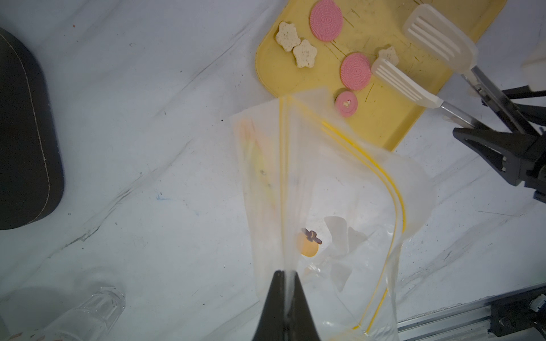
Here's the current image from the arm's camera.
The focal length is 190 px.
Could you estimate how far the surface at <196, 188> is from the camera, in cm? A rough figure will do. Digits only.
26
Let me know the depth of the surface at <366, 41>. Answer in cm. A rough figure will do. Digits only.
25
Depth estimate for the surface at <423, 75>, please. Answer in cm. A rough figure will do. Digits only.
27
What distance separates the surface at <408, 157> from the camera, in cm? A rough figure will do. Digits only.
29
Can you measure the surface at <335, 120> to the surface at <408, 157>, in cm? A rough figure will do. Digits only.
13
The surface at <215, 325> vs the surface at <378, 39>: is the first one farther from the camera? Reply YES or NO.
YES
